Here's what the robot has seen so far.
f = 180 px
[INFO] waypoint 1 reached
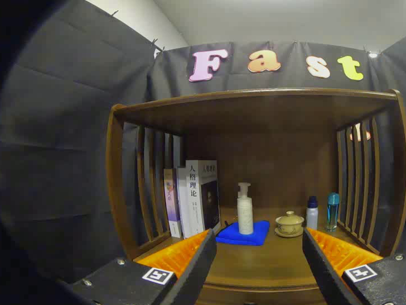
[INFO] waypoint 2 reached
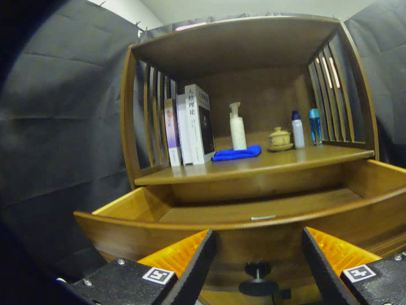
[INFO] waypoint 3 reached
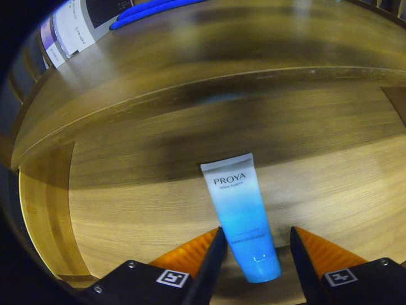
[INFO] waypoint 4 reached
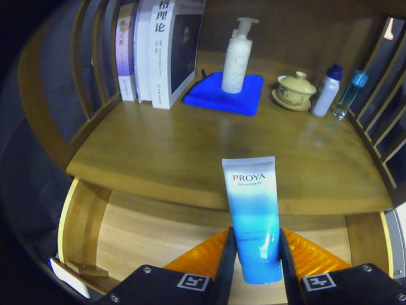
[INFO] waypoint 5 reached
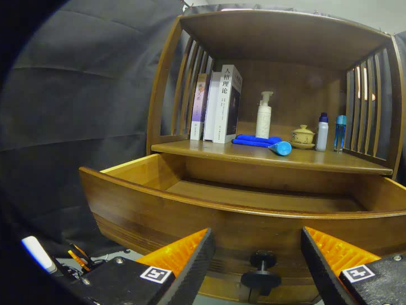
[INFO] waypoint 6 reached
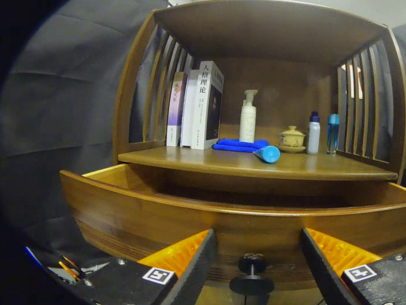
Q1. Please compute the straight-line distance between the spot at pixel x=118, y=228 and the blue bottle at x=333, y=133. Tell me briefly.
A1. Best guess: 56.7 centimeters.

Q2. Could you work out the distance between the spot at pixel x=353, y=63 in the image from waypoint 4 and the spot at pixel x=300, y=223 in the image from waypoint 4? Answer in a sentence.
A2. That's roughly 45.1 centimeters.

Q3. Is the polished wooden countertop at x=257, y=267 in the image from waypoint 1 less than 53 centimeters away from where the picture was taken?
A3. yes

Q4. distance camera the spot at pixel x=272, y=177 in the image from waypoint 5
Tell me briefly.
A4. 42.5 centimeters from the camera.

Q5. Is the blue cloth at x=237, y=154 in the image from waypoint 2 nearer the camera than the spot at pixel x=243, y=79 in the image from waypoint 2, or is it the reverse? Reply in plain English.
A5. The blue cloth at x=237, y=154 in the image from waypoint 2, by the look of it.

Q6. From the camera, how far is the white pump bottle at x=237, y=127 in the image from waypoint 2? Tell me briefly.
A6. Maybe 56.1 centimeters.

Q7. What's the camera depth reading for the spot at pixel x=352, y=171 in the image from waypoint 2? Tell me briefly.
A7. About 30.7 centimeters from the camera.

